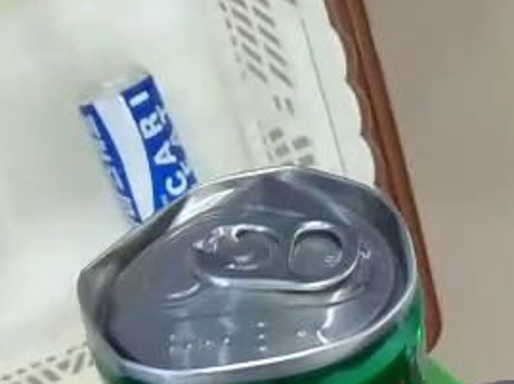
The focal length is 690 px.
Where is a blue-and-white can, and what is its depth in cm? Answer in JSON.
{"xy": [136, 144], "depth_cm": 43.2}
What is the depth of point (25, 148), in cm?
44.3
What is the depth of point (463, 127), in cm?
60.3
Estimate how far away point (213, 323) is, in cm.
9.7
